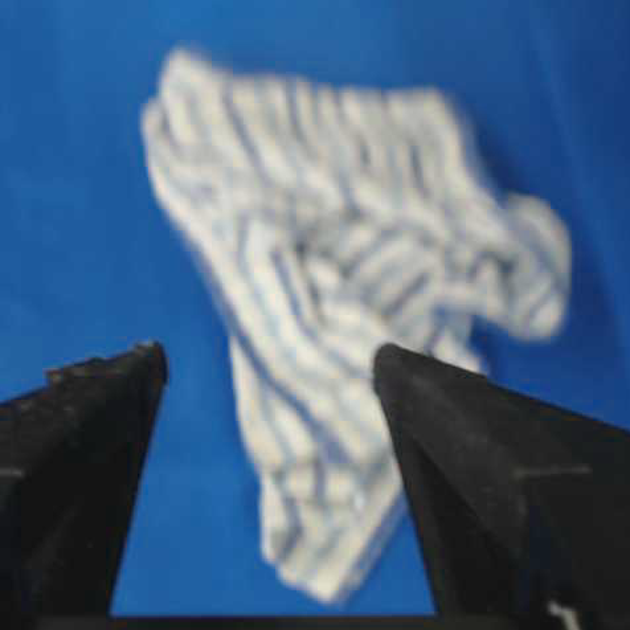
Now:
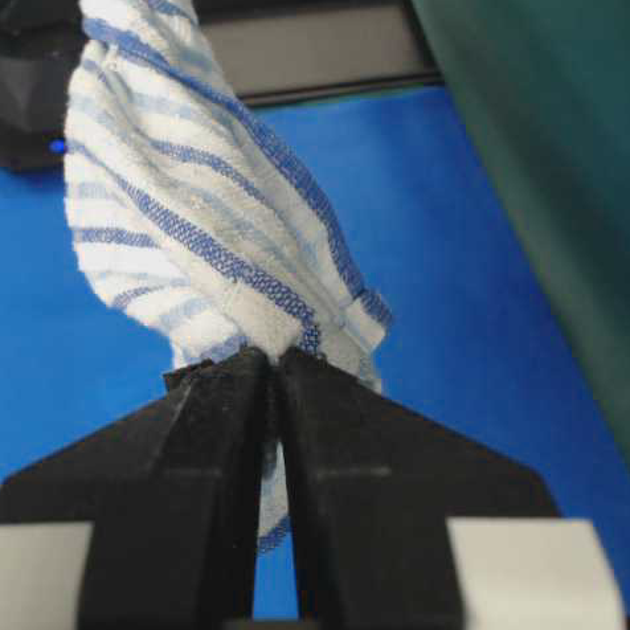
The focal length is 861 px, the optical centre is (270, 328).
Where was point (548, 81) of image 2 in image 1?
out of view
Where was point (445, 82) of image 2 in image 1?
out of view
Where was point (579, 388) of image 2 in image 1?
out of view
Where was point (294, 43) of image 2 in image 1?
out of view
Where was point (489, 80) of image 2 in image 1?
out of view
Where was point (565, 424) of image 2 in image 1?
out of view
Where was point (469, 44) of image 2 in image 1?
out of view
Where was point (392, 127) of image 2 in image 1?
out of view
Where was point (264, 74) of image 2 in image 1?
out of view
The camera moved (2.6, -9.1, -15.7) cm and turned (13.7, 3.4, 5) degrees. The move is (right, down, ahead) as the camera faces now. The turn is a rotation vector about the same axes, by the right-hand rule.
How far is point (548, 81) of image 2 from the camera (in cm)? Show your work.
In image 1: out of view, so can't triangulate
Depth ≈ 61.4 cm
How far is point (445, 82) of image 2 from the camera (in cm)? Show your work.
In image 1: out of view, so can't triangulate
Depth ≈ 74.3 cm
